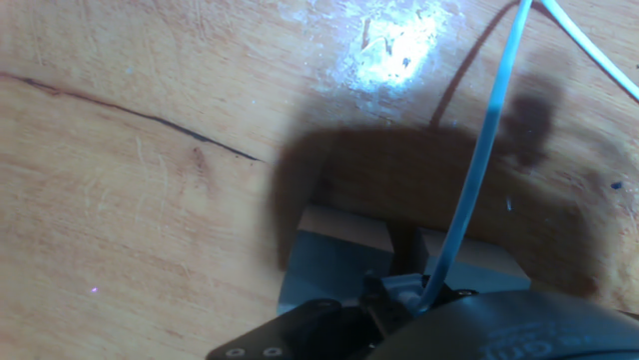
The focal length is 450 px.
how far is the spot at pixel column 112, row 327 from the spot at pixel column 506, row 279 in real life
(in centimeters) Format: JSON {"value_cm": 24.3}
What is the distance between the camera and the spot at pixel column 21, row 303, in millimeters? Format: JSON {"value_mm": 297}
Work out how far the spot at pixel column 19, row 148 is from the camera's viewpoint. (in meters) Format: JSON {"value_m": 0.276}
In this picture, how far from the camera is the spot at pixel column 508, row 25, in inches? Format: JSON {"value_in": 9.5}
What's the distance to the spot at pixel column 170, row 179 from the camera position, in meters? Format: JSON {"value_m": 0.273}
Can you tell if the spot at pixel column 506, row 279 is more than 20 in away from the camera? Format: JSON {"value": false}
